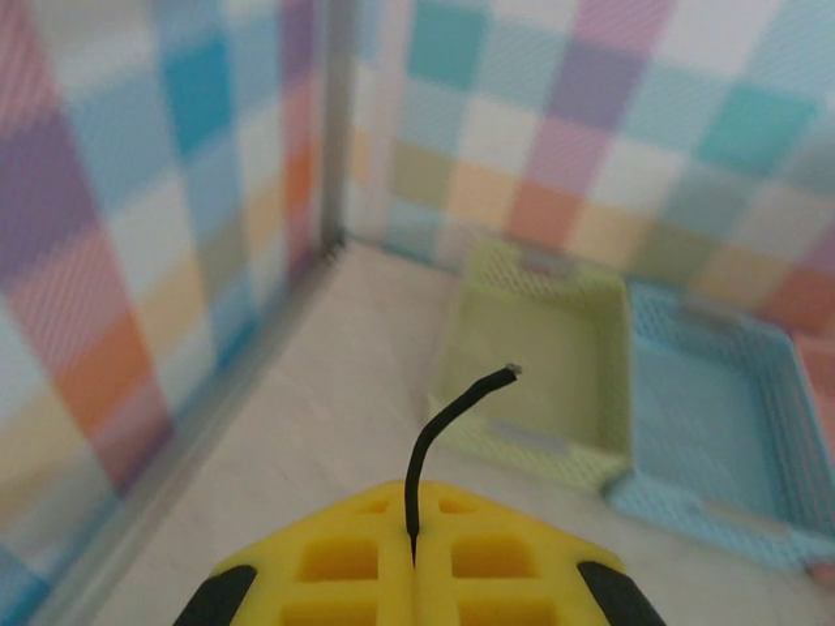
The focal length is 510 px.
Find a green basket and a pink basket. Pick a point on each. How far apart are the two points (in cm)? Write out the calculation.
Green basket: at (538, 312), depth ≈ 72.6 cm
Pink basket: at (816, 352), depth ≈ 64.8 cm
Gap across the image ≈ 34.2 cm
Depth gap = 72.6 − 64.8 = 7.8 cm
Distance = √(gap across the image² + depth gap²) = √(34.2² + 7.8²) = 35.1 cm
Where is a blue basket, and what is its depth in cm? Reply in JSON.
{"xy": [732, 472], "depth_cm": 58.5}
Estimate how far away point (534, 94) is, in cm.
59.1
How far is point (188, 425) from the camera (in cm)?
57.2
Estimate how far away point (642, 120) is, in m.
0.571
